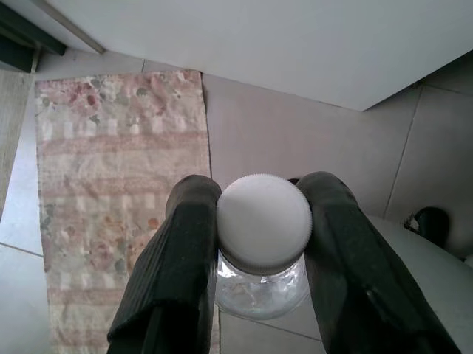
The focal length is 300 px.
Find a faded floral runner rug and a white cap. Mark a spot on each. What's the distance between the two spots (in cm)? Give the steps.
Faded floral runner rug: pixel (120, 136), depth ≈ 66.7 cm
White cap: pixel (263, 212), depth ≈ 7.8 cm
Difference across the image ≈ 28.6 cm
Depth difference = 66.7 - 7.8 = 58.9 cm
Straight-line distance = sqrt(difference across the image^2 + depth difference^2) = sqrt(28.6^2 + 58.9^2) = 65.5 cm
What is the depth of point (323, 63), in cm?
42.0
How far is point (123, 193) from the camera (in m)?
0.670
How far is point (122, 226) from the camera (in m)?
0.672
